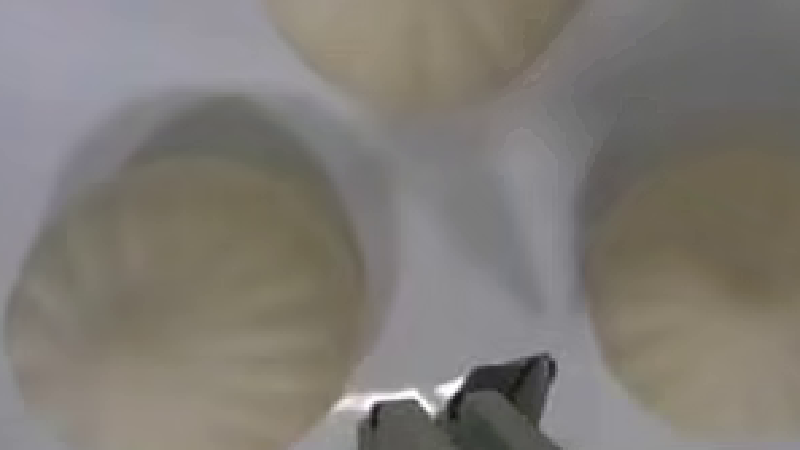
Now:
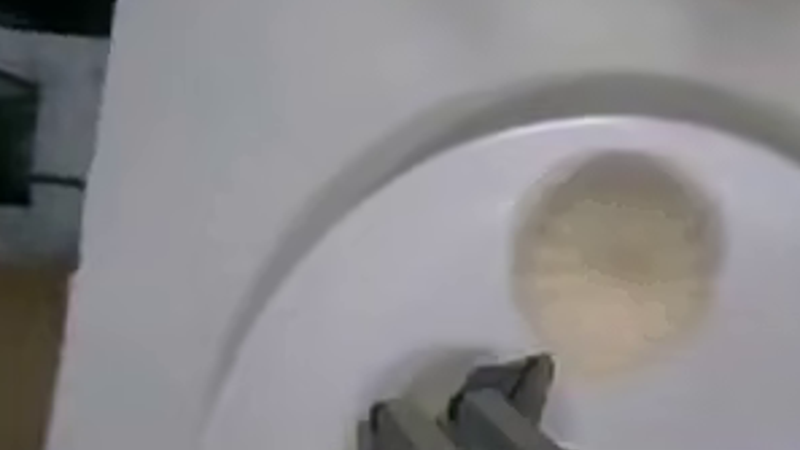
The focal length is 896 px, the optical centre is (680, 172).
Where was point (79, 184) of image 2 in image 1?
out of view
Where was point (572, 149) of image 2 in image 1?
out of view
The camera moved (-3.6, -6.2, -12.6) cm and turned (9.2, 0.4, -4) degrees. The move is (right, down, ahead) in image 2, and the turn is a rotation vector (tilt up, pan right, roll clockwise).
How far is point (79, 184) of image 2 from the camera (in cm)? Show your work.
Same point in image 1: out of view, so can't triangulate
Depth: about 83.0 cm
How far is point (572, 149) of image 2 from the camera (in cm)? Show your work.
Same point in image 1: out of view, so can't triangulate
Depth: about 36.4 cm
